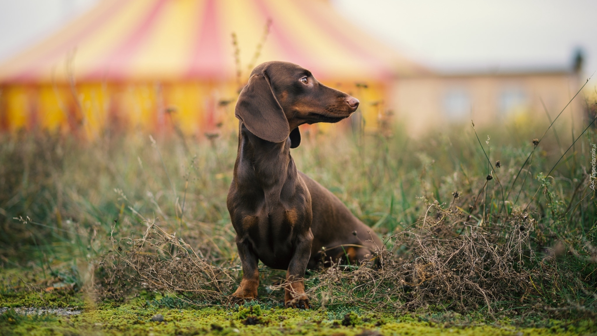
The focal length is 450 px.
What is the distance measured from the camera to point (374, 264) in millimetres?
3078

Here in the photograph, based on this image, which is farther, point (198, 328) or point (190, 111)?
point (190, 111)

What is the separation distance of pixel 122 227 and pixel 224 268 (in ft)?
3.57

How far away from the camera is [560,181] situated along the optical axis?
361 cm

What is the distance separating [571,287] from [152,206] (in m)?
3.21

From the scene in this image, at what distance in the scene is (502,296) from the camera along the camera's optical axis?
7.66 ft

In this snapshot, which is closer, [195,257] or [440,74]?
[195,257]

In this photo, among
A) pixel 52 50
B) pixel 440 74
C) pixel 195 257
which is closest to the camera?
pixel 195 257

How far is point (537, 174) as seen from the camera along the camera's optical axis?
2.94 m

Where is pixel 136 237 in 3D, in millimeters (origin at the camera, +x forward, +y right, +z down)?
(3322, -1193, 514)

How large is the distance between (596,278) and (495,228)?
1.80 feet

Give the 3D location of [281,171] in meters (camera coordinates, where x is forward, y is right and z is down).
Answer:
(2.51, -0.10, 0.02)

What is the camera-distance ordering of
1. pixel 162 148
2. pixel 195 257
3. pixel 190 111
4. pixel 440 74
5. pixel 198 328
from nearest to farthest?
pixel 198 328
pixel 195 257
pixel 162 148
pixel 190 111
pixel 440 74

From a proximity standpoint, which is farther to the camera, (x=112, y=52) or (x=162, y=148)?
(x=112, y=52)

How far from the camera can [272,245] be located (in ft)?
8.40

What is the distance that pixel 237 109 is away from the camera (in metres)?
2.43

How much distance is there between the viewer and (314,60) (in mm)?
11977

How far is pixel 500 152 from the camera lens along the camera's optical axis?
196 inches

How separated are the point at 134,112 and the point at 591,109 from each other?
7.96 meters

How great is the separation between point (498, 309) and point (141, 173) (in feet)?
12.6

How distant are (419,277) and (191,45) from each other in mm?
11312

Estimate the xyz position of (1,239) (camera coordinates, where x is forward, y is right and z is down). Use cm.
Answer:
(401, -264, 63)

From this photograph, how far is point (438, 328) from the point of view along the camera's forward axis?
2010 millimetres
